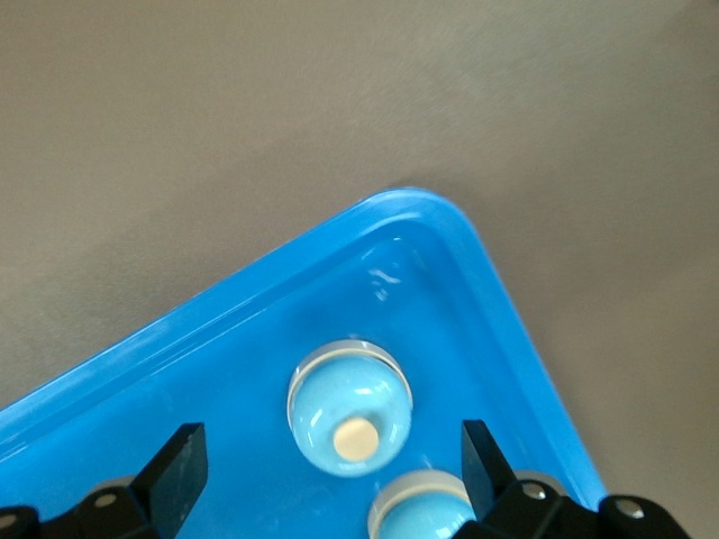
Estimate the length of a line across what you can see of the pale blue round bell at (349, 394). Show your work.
Actual span ≈ 6.4 cm
Endpoints: (349, 339), (349, 476)
Span in pixels = 476 - 339 = 137 px
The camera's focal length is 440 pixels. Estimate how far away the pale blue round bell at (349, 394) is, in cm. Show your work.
Depth = focal length · actual span / span in pixels = 440 · 6.4 / 137 = 20.6 cm
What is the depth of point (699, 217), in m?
0.24
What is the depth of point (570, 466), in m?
0.22
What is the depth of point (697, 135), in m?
0.23
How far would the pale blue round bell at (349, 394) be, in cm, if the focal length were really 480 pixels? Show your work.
Depth = focal length · actual span / span in pixels = 480 · 6.4 / 137 = 22.4 cm
